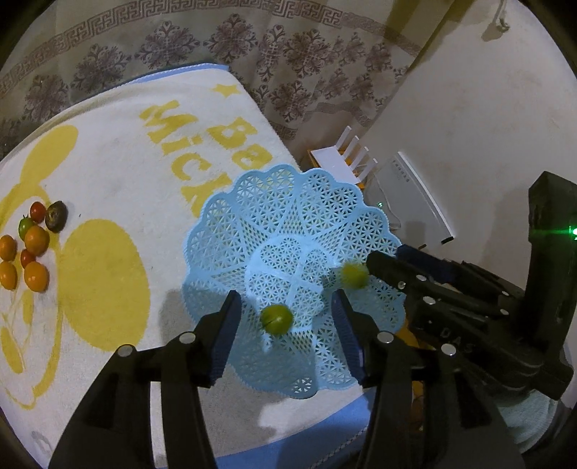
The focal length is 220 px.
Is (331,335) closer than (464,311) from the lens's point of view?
No

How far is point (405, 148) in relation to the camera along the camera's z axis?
75.6 centimetres

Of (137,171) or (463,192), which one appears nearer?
(137,171)

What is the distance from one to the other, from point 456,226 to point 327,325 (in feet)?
2.60

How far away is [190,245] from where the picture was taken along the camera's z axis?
0.522ft

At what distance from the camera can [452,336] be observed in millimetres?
71

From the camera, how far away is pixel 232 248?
0.21 m

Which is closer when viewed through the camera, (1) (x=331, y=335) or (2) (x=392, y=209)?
(1) (x=331, y=335)

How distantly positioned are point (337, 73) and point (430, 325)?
0.81m

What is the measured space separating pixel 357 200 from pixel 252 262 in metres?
0.13

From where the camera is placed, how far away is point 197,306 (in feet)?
0.49

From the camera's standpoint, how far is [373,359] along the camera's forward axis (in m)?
0.07

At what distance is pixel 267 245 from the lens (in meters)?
0.23

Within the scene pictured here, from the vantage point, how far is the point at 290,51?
403 millimetres

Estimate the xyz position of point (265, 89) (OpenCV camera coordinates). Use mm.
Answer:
(-50, -351, 441)

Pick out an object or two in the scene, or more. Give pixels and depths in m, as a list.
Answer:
- pale blue openwork plastic basket [289, 202]: 0.239 m
- small round green fruit [277, 320]: 0.185 m

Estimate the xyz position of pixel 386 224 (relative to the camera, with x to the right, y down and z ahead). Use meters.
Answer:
(0.110, -0.015, 0.228)

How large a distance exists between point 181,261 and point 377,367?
20.1cm
